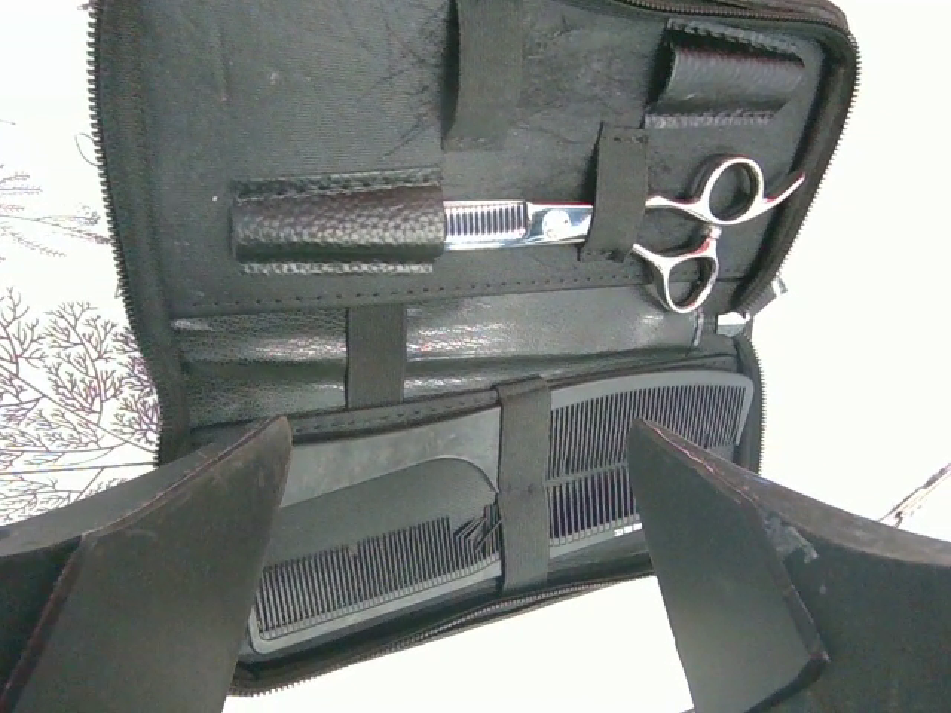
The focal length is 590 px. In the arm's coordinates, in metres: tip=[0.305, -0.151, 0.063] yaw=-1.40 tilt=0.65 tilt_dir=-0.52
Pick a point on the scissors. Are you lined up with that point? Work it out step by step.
Scissors: pixel (477, 223)
Spot straight below the gripper: (408, 378)
Error right in the picture ≈ 0.021 m
Error up in the picture ≈ 0.046 m
Picture right, in the arm's axes = (cos(yaw), sin(yaw)) = (cos(-1.40), sin(-1.40)) = (0.170, -0.985)
Picture up, in the arm's axes = (-sin(yaw), cos(yaw)) = (0.985, 0.170)
Move = error right * picture right + error up * picture up = 0.021 * (0.170, -0.985) + 0.046 * (0.985, 0.170) = (0.049, -0.013) m
Target = tip + move = (0.305, -0.151) + (0.049, -0.013) = (0.354, -0.164) m
Distance to move = sqrt(0.049^2 + (-0.013)^2) = 0.051 m
Lined up (within 0.02 m)? 0.051 >= 0.02, so no
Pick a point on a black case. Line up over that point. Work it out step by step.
Black case: pixel (289, 141)
Spot straight below the gripper: (408, 378)
Error right in the picture ≈ -0.029 m
Error up in the picture ≈ 0.069 m
Picture right, in the arm's axes = (cos(yaw), sin(yaw)) = (cos(-1.40), sin(-1.40)) = (0.170, -0.985)
Picture up, in the arm's axes = (-sin(yaw), cos(yaw)) = (0.985, 0.170)
Move = error right * picture right + error up * picture up = -0.029 * (0.170, -0.985) + 0.069 * (0.985, 0.170) = (0.063, 0.040) m
Target = tip + move = (0.305, -0.151) + (0.063, 0.040) = (0.368, -0.111) m
Distance to move = sqrt(0.063^2 + 0.040^2) = 0.075 m
Lined up before the move (within 0.02 m)? 0.075 >= 0.02, so no
